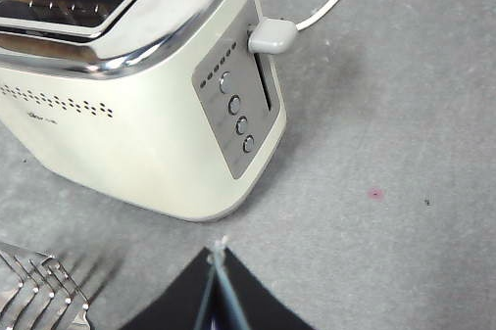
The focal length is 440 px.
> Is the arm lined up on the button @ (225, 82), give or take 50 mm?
Yes
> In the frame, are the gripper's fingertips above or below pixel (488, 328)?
Above
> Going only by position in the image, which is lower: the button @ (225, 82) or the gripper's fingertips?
The gripper's fingertips
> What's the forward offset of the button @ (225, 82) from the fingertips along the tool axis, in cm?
17.5 cm
